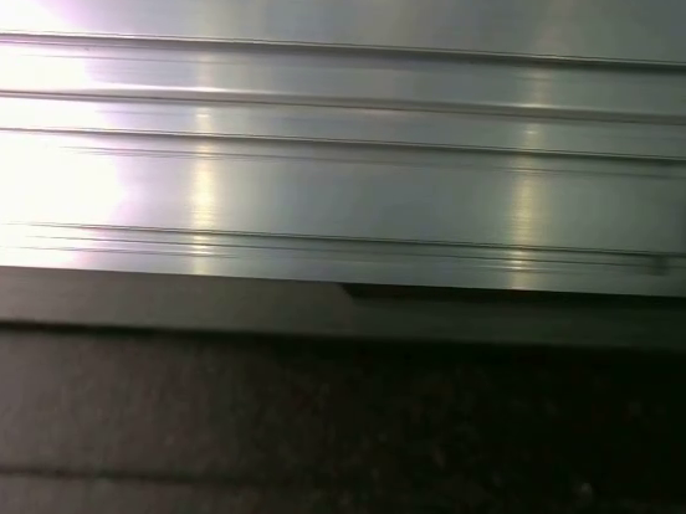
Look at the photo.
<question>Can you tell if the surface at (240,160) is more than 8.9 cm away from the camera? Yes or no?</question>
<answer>yes</answer>
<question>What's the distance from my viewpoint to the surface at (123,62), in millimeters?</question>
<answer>Roughly 197 mm from the viewpoint.</answer>
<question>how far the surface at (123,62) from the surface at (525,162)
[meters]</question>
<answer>Roughly 0.173 m in a straight line.</answer>
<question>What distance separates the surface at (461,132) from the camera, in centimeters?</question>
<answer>Somewhere near 20.4 cm.</answer>
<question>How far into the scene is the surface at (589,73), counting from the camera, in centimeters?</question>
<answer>20.0 cm or so.</answer>
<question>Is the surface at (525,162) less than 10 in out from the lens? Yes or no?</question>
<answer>yes</answer>
